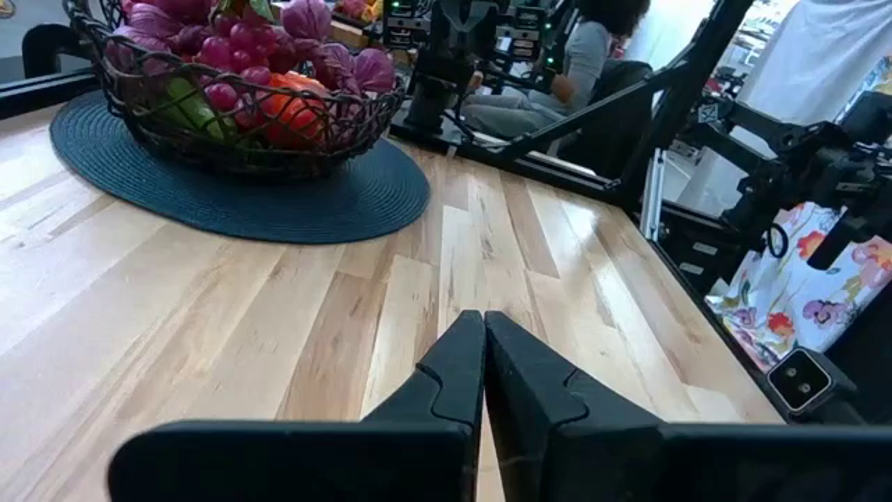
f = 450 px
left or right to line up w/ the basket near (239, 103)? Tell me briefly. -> The basket near (239, 103) is positioned to the gripper's left.
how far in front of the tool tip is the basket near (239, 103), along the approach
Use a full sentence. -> The forward offset of the basket near (239, 103) from the gripper's fingertips along the approach axis is 29.2 centimetres.
